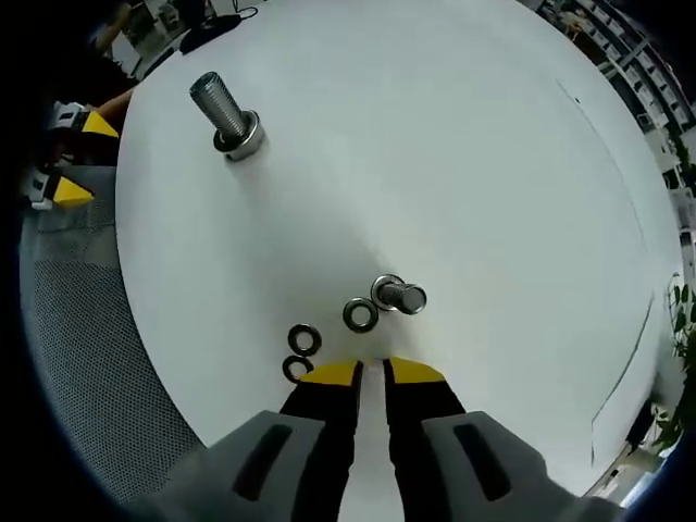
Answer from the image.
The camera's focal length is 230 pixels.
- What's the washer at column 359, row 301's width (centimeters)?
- 1.9 cm.
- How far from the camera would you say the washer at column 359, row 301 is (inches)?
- 4.9 in.
